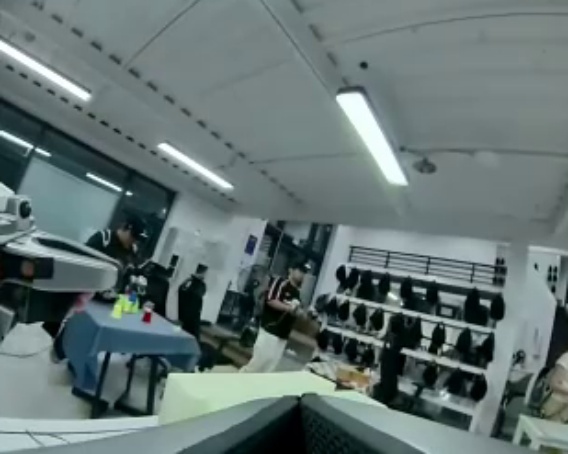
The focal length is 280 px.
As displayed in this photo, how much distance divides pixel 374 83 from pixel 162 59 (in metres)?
1.917

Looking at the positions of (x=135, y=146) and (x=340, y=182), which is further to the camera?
(x=135, y=146)

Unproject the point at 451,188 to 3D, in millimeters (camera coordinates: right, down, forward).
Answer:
(1911, -480, 2876)

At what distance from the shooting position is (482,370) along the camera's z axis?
2107 millimetres

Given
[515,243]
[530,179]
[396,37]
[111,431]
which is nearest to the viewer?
[111,431]

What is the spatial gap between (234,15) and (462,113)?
1.831m

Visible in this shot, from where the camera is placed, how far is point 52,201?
3.839 meters

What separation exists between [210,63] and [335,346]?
3255 mm

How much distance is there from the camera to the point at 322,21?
1613 mm

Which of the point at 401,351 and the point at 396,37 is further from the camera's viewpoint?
the point at 401,351

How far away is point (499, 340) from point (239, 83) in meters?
3.811

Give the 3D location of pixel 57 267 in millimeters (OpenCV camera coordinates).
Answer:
(-192, 30, 200)

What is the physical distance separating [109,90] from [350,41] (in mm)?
2962

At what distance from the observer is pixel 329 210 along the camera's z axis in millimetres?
4618

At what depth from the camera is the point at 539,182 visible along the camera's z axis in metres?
2.087

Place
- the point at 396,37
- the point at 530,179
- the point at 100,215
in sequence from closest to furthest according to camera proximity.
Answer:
the point at 396,37 → the point at 530,179 → the point at 100,215

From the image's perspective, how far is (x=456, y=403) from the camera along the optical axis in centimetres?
215.0

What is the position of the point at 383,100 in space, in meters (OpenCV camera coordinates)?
(0.790, -1.051, 2.105)

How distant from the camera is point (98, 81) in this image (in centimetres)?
289.5

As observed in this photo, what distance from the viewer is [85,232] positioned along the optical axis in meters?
4.214

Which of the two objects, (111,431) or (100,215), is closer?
(111,431)

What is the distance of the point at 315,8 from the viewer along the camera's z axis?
1.541 metres

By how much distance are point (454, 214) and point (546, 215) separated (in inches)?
46.74
